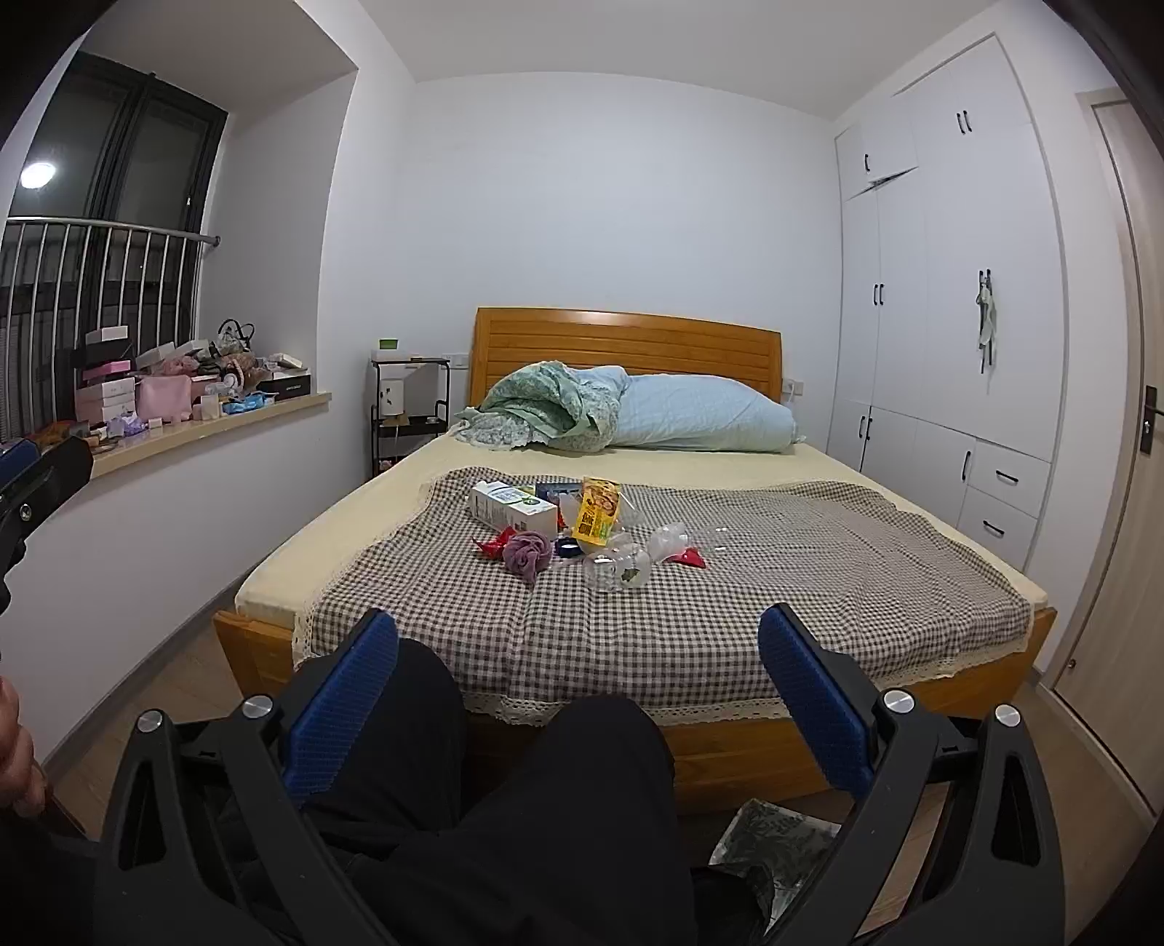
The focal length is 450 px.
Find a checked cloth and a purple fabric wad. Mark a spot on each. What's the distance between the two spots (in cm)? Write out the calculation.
Checked cloth: at (727, 604), depth ≈ 64.4 cm
Purple fabric wad: at (529, 551), depth ≈ 69.2 cm
Offset in the image plane ≈ 31.3 cm
Depth offset = 69.2 - 64.4 = 4.8 cm
Total distance = sqrt(offset in the image plane^2 + depth offset^2) = sqrt(31.3^2 + 4.8^2) = 31.7 cm
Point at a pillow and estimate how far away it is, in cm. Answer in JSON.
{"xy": [706, 419], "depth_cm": 173.6}
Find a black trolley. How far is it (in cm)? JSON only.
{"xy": [407, 414], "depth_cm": 222.3}
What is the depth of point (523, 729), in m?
0.510
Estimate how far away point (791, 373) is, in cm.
238.8
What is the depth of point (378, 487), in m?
1.075
